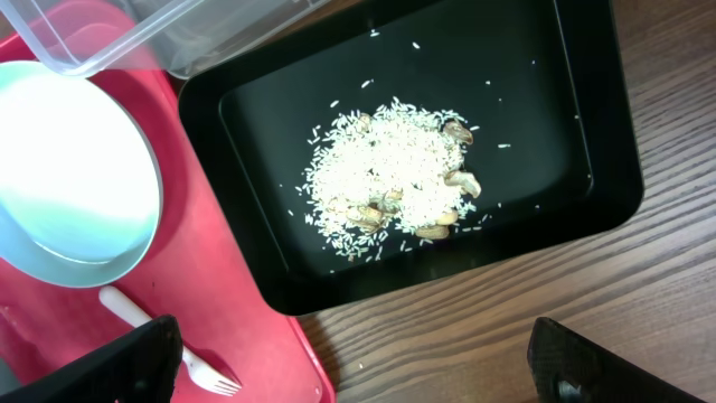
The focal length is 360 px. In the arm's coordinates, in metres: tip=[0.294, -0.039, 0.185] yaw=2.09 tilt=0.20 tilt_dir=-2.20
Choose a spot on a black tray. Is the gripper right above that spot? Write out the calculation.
Black tray: pixel (563, 179)
Spot straight below the gripper: (376, 185)
Gap right in the image: about 0.137 m
Gap up in the image: about 0.007 m
Image right, in the arm's axes = (cos(yaw), sin(yaw)) = (cos(2.09), sin(2.09)) = (-0.496, 0.868)
Image up, in the arm's axes = (-sin(yaw), cos(yaw)) = (-0.868, -0.496)
Move = gap right * image right + gap up * image up = 0.137 * (-0.496, 0.868) + 0.007 * (-0.868, -0.496) = (-0.074, 0.115) m
New position = tip + move = (0.294, -0.039) + (-0.074, 0.115) = (0.220, 0.076) m
Distance to move = sqrt((-0.074)^2 + 0.115^2) = 0.137 m
Lined up (within 0.02 m)? 0.137 >= 0.02, so no
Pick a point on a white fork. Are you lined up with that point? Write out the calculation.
White fork: pixel (205, 375)
Spot straight below the gripper: (376, 185)
Gap right in the image: about -0.157 m
Gap up in the image: about -0.187 m
Image right, in the arm's axes = (cos(yaw), sin(yaw)) = (cos(2.09), sin(2.09)) = (-0.496, 0.868)
Image up, in the arm's axes = (-sin(yaw), cos(yaw)) = (-0.868, -0.496)
Move = gap right * image right + gap up * image up = -0.157 * (-0.496, 0.868) + (-0.187) * (-0.868, -0.496) = (0.240, -0.044) m
New position = tip + move = (0.294, -0.039) + (0.240, -0.044) = (0.534, -0.083) m
Distance to move = sqrt(0.240^2 + (-0.044)^2) = 0.244 m
Lined up (within 0.02 m)? 0.244 >= 0.02, so no
